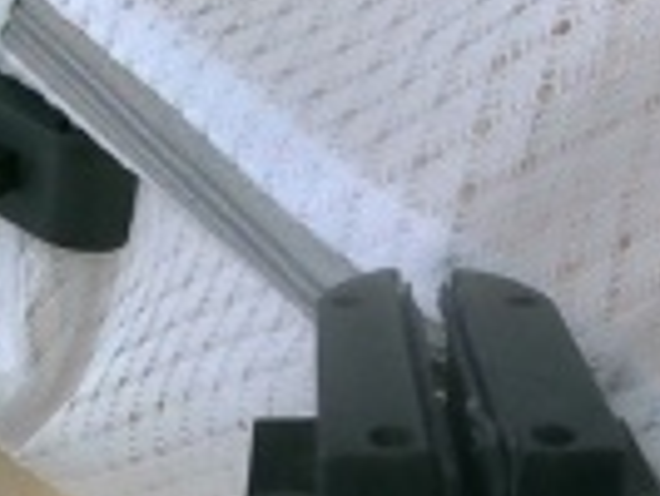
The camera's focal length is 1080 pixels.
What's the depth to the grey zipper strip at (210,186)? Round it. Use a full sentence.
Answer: The depth of the grey zipper strip at (210,186) is 14 cm.
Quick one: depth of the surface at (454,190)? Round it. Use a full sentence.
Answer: The image puts the surface at (454,190) at a depth of 14 cm.
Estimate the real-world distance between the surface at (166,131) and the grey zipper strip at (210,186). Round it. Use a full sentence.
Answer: The distance separating the surface at (166,131) and the grey zipper strip at (210,186) is roughly 1 cm.
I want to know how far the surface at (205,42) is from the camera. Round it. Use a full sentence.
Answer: The surface at (205,42) has a depth from the camera of 14 cm.
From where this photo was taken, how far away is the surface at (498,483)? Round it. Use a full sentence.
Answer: The camera is separated from the surface at (498,483) by 8 cm.
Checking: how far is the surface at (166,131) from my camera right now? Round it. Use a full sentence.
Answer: The z-distance from the camera to the surface at (166,131) is 14 cm.
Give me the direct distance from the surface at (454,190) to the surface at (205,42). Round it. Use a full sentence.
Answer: The direct distance between the surface at (454,190) and the surface at (205,42) works out to 4 cm.
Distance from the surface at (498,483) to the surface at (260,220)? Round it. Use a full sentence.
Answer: Measured point to point, the surface at (260,220) and the surface at (498,483) are 7 cm apart.
